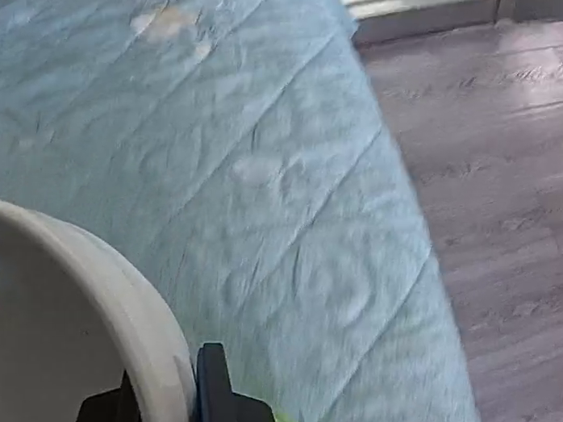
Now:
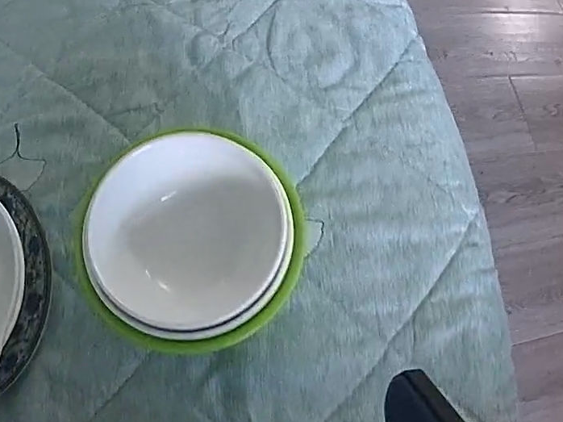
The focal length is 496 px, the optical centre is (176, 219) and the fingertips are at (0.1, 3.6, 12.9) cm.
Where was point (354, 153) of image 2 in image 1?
[367, 390]
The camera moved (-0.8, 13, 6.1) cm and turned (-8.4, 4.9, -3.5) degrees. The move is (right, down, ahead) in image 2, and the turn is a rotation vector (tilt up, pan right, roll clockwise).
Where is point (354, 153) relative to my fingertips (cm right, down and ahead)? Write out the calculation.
In image 1: (367, 390)
Lens distortion: too large to triangulate
Depth: about 31.0 cm
Right of the camera: about 11.7 cm
Down from the camera: about -4.3 cm
Offset = (right, down, depth) - fingertips = (11.7, -4.3, 31.0) - (0.1, 3.6, 12.9) = (11.6, -7.9, 18.1) cm
Would the fingertips close on that exact spot? no
